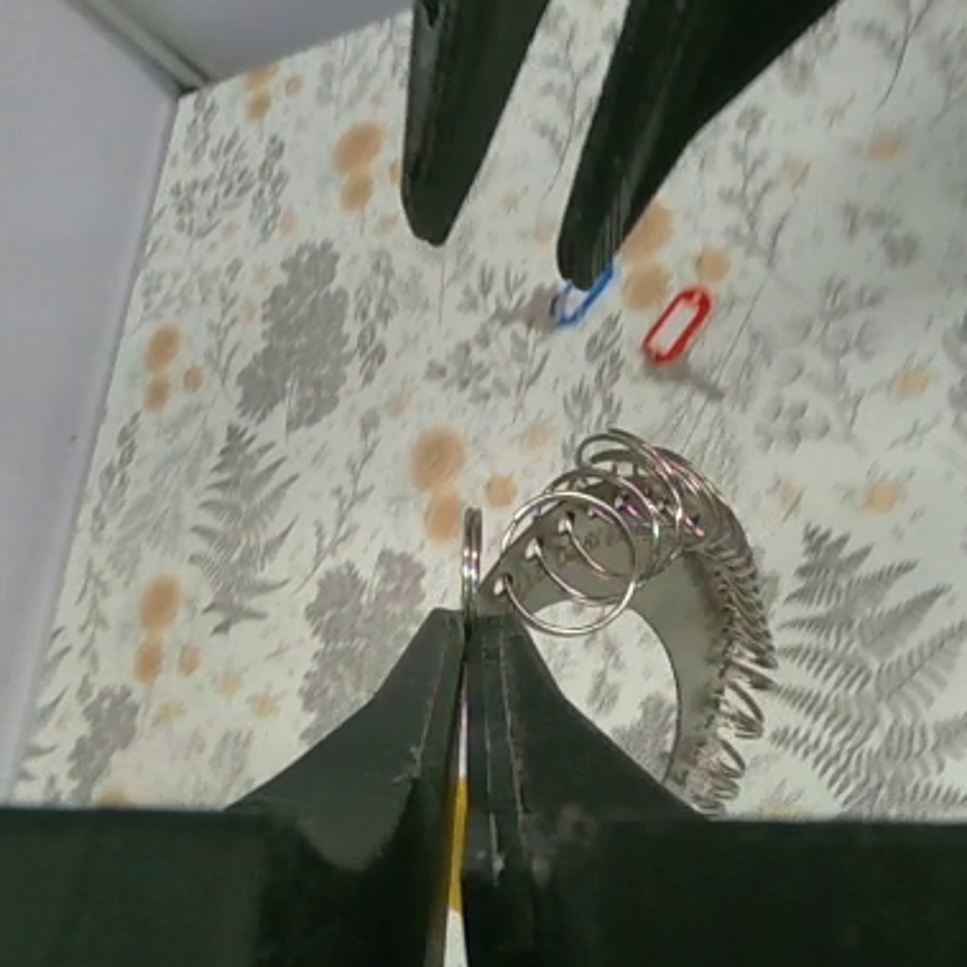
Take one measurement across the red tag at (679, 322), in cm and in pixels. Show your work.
True size ≈ 4.9 cm
Endpoints: (651, 360), (705, 289)
Size in pixels = sqrt((705 - 651)^2 + (360 - 289)^2) = 89 px
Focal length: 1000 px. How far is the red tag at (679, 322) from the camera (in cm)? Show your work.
Depth = focal length * true size / size in pixels = 1000 * 4.9 / 89 = 55.1 cm
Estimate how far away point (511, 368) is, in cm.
60.1
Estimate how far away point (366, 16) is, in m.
0.835
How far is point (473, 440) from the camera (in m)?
0.600
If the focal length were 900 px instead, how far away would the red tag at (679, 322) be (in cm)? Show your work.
Depth = focal length * true size / size in pixels = 900 * 4.9 / 89 = 49.6 cm
